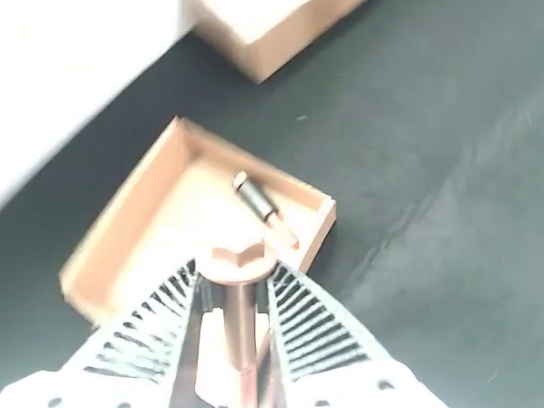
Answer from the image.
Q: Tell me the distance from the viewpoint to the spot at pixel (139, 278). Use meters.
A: 0.313
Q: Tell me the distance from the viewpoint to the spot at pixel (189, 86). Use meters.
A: 0.379
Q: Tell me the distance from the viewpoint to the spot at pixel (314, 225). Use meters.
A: 0.287
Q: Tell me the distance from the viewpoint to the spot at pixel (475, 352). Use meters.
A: 0.285
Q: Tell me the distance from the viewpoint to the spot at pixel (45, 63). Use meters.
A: 0.344
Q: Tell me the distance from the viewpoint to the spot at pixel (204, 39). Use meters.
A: 0.391
